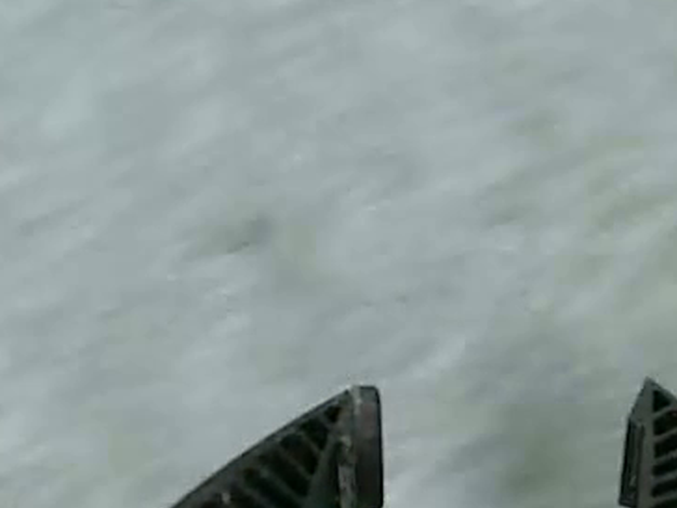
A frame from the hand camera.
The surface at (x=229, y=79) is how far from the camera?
It's roughly 0.196 m from the lens.

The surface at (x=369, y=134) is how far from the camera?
It's roughly 0.194 m from the lens.

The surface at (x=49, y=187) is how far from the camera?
It's roughly 0.192 m from the lens.

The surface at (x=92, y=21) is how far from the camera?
It's roughly 0.197 m from the lens.

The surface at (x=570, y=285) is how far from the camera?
It's roughly 0.191 m from the lens.

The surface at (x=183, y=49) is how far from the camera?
It's roughly 0.197 m from the lens.

